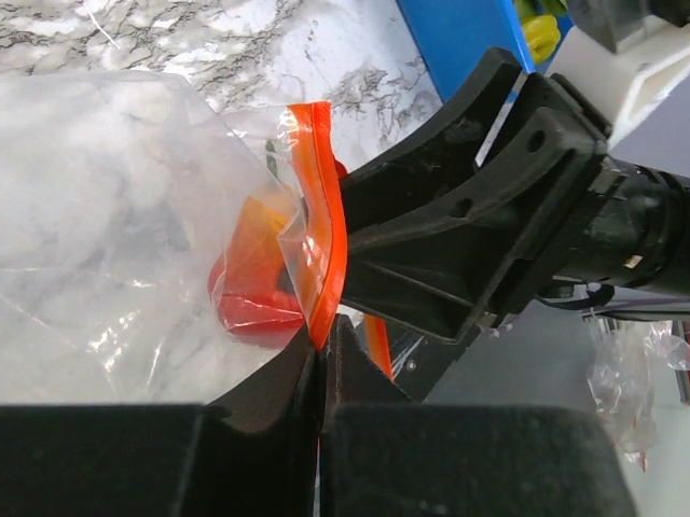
distance from point column 167, row 60 to point column 176, row 377 (centimeters) ... 23.0
distance from point column 26, row 134 to point column 161, row 217 (centimeters) ... 9.2
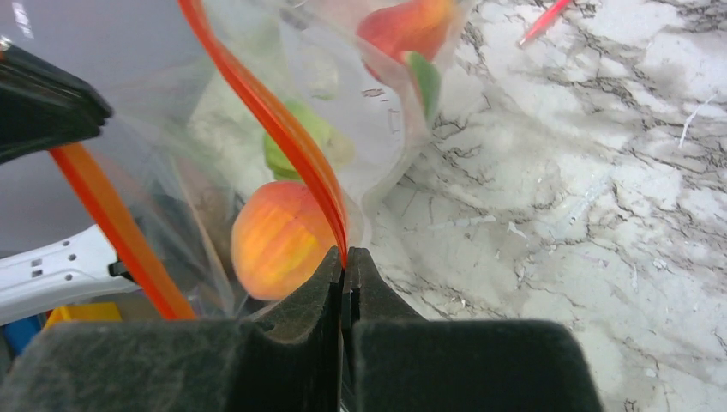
distance from point column 149, row 69 to point column 623, row 49 (centimeters) ... 57.8
distance from point column 113, row 69 to point column 225, row 192 (centimeters) ... 23.4
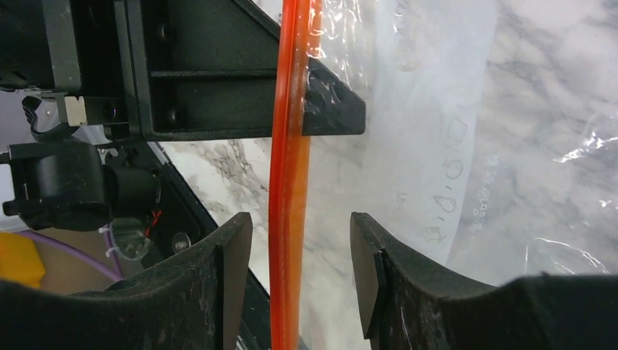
distance from point column 28, row 264 to point column 495, row 245 (centimeters) ... 65.4
distance from point column 396, row 184 to point column 241, row 75 (centimeters) ... 20.6
